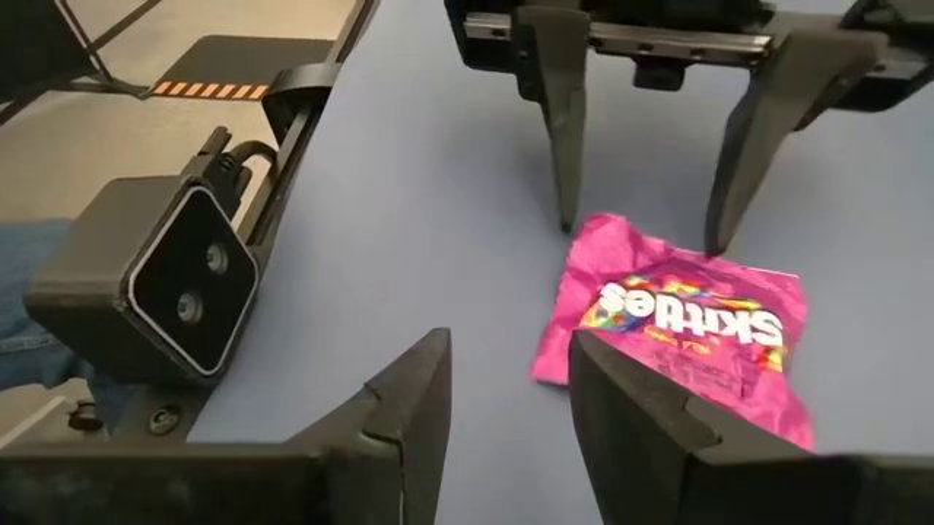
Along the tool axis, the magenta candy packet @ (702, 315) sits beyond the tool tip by 4.2 cm.
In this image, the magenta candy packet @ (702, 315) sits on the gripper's right.
